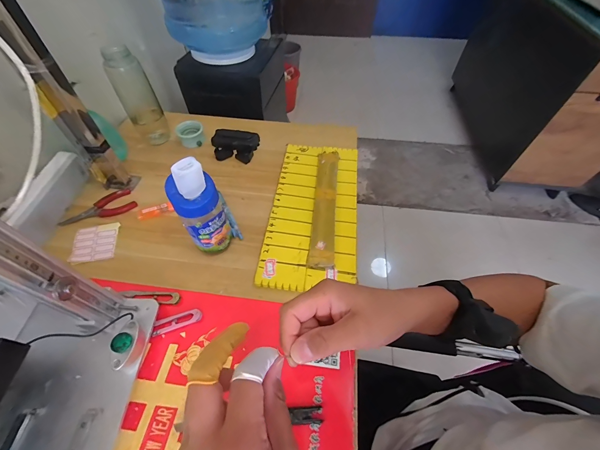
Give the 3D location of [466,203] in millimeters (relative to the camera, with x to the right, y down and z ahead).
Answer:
(898, -113, 1415)

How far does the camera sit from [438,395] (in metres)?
0.453

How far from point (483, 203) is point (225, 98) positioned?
4.543 ft

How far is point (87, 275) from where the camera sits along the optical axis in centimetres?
42.4

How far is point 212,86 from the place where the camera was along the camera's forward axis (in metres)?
0.740

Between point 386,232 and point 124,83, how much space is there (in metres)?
1.174

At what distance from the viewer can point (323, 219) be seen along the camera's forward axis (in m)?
0.489

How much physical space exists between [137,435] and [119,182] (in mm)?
453

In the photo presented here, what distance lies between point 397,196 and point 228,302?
4.281 ft

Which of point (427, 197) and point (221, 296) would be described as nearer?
point (221, 296)

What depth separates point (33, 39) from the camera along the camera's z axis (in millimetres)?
348

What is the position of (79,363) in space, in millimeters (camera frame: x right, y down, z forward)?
(-288, 181, 343)

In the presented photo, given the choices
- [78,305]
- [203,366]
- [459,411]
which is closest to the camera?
[203,366]

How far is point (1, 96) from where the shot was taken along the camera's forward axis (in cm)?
45.3

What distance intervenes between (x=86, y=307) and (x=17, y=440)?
154 millimetres

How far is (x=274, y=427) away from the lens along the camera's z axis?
18.7 cm

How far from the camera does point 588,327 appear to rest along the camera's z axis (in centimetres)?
25.6

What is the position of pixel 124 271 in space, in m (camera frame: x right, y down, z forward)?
(-0.295, 0.078, 0.440)

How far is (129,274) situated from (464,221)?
1393 millimetres

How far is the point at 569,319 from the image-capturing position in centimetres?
27.3

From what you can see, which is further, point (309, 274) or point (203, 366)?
point (309, 274)

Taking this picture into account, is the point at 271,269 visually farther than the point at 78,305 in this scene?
Yes

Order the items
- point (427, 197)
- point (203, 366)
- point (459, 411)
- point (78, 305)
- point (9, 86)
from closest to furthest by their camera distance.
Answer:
point (203, 366) → point (78, 305) → point (459, 411) → point (9, 86) → point (427, 197)
